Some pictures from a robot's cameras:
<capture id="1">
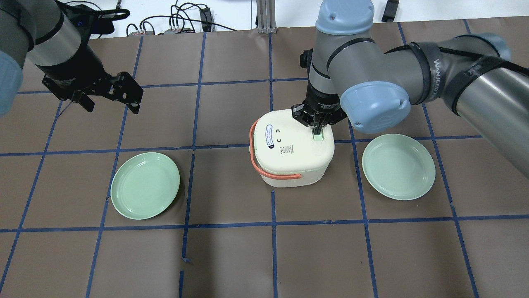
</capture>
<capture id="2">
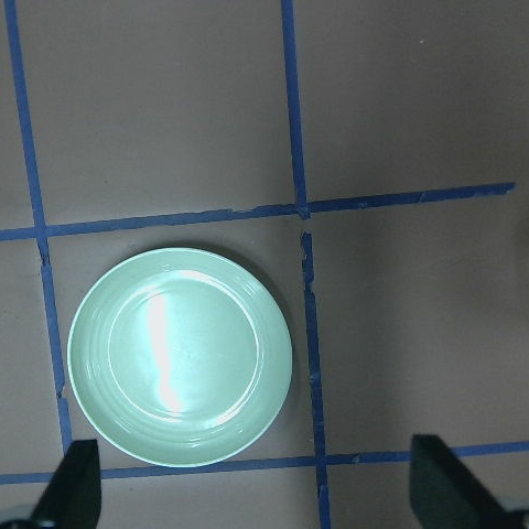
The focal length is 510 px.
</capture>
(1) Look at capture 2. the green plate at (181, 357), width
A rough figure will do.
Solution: 21 centimeters
